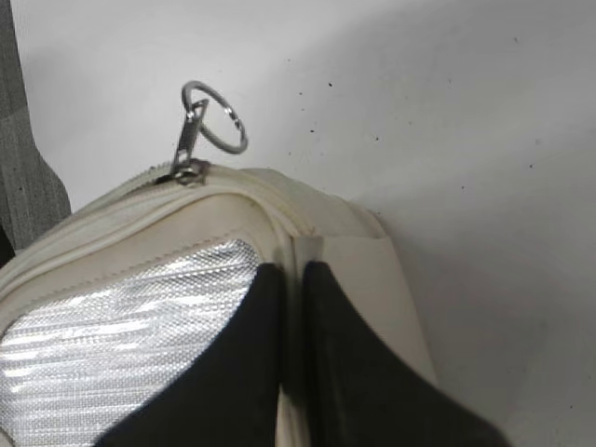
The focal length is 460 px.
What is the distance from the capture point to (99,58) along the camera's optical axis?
12.87 inches

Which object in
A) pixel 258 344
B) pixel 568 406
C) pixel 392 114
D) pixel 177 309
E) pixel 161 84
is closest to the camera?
pixel 258 344

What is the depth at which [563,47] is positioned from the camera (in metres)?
0.21

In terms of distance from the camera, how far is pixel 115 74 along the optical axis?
12.61 inches

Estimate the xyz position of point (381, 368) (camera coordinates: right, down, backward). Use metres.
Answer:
(0.013, 0.026, -0.074)

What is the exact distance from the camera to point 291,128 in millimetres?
264

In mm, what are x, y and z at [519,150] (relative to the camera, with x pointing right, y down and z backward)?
(103, -26, -216)

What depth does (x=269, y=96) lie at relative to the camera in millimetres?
271

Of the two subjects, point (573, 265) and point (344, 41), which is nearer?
point (573, 265)

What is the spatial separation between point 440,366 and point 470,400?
0.02 metres

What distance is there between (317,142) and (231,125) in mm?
59

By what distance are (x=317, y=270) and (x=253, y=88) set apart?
18.8cm

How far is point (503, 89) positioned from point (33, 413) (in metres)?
0.23

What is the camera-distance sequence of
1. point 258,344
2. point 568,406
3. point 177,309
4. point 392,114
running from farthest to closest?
point 392,114 > point 568,406 > point 177,309 > point 258,344

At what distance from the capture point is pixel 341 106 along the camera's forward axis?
0.25 metres

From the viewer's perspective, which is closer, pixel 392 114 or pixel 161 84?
pixel 392 114

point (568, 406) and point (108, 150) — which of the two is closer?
point (568, 406)

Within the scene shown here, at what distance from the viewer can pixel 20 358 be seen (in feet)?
0.50

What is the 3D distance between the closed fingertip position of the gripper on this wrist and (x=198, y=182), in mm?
41

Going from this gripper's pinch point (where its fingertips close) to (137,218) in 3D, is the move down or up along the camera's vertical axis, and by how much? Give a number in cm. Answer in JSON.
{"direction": "up", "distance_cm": 2.2}

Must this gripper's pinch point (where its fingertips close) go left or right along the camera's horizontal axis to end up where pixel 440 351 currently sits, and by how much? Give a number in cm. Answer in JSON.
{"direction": "right", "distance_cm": 7.0}

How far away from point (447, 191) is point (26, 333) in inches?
7.33

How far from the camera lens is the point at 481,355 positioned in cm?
21.7

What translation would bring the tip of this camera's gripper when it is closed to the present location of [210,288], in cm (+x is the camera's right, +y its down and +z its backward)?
(-2.3, -0.4, -0.2)

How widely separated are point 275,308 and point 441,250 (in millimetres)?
153

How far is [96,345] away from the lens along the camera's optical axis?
0.14 meters

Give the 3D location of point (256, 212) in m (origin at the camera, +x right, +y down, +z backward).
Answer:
(-0.011, 0.002, -0.117)
